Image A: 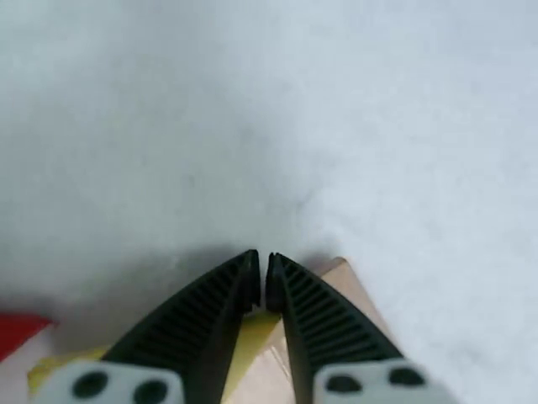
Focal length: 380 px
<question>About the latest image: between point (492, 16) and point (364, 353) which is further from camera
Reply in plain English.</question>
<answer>Point (492, 16).</answer>
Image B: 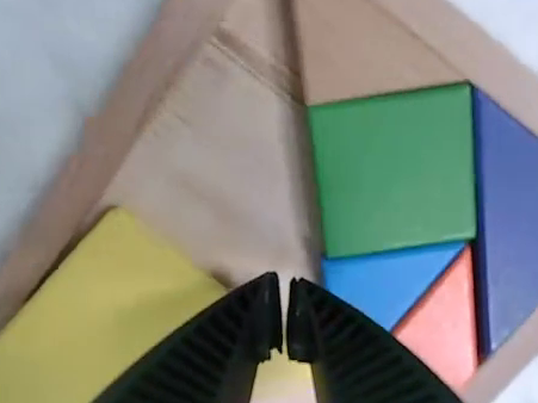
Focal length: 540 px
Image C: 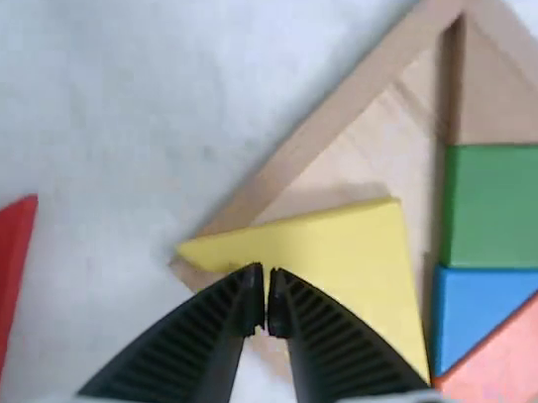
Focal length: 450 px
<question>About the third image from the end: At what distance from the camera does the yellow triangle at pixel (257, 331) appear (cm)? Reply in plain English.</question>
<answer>Depth: 11.9 cm.</answer>
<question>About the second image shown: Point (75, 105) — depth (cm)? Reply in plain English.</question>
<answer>The depth is 12.7 cm.</answer>
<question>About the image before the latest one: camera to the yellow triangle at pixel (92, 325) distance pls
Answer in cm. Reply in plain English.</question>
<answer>13.2 cm or so.</answer>
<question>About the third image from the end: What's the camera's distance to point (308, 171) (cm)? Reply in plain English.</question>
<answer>Approximately 12.5 cm.</answer>
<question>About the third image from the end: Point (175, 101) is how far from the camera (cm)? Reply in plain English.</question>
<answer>I'd estimate 11.6 cm.</answer>
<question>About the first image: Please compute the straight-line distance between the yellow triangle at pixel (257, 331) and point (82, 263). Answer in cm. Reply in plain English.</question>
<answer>Straight line: 5.6 cm.</answer>
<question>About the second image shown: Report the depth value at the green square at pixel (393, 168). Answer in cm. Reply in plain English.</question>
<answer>12.1 cm.</answer>
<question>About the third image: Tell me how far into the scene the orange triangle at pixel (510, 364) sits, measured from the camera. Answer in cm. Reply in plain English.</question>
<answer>14.2 cm.</answer>
